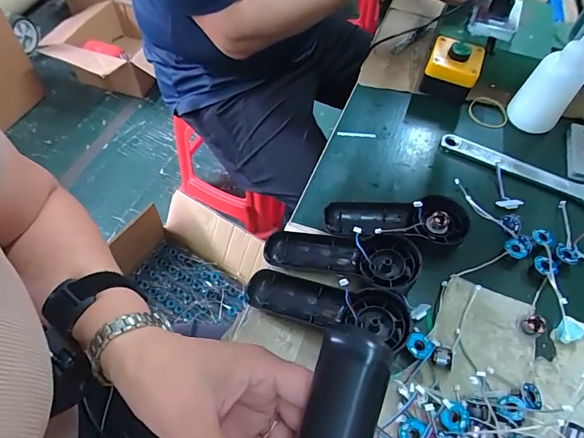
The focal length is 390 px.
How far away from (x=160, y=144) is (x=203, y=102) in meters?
0.793

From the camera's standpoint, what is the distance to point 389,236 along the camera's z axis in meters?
0.393

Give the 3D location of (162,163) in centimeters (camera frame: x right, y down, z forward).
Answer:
(-47.6, -20.3, 143.2)

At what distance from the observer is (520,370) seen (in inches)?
14.07

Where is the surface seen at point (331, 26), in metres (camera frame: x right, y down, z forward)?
(0.090, -0.442, 0.897)

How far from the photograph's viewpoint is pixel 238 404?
0.819 ft

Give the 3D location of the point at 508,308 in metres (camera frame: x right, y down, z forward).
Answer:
(0.218, 0.089, 0.393)

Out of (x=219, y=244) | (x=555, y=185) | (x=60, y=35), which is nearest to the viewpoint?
(x=555, y=185)

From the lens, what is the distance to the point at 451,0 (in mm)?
593

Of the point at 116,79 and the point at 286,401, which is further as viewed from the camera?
the point at 116,79

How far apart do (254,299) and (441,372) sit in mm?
184

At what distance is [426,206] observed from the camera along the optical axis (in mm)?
429

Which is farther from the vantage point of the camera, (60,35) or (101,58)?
(60,35)

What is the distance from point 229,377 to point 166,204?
1.198 metres

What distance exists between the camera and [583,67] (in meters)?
0.463

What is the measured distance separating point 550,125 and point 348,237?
349mm

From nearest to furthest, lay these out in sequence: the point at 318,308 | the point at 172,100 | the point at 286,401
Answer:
the point at 286,401, the point at 318,308, the point at 172,100

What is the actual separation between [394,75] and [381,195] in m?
0.236

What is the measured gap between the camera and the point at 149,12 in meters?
0.697

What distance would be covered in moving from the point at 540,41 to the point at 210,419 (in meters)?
0.657

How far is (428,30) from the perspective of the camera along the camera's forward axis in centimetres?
66.4

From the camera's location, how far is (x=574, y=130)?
530 millimetres

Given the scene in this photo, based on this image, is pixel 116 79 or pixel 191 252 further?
pixel 116 79
